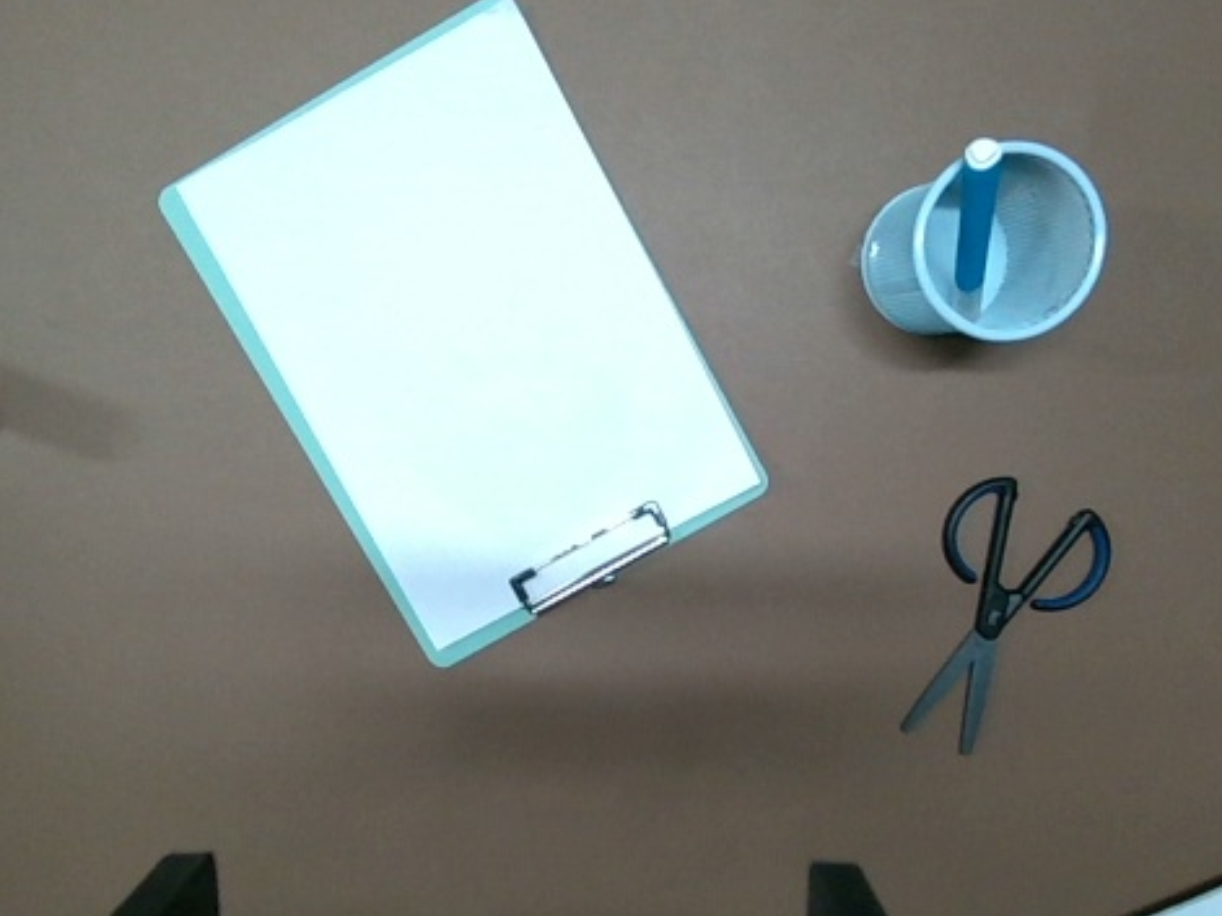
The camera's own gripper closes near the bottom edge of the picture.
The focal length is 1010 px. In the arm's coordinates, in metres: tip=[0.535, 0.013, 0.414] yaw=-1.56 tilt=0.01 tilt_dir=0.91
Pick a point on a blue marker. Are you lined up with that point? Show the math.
Blue marker: at (979, 221)
Going straight down, the gripper lands at: (567, 547)
Gap right in the image ~ 0.197 m
Gap up in the image ~ 0.164 m
Image right, in the arm's axes = (cos(yaw), sin(yaw)) = (cos(-1.56), sin(-1.56)) = (0.011, -1.000)
Image up, in the arm's axes = (-sin(yaw), cos(yaw)) = (1.000, 0.011)
Move = gap right * image right + gap up * image up = 0.197 * (0.011, -1.000) + 0.164 * (1.000, 0.011) = (0.166, -0.195) m
Goal = tip + move = (0.535, 0.013) + (0.166, -0.195) = (0.701, -0.182) m
Length of the move = sqrt(0.166**2 + (-0.195)**2) = 0.256 m
Lined up (within 0.02 m)? 0.256 >= 0.02, so no
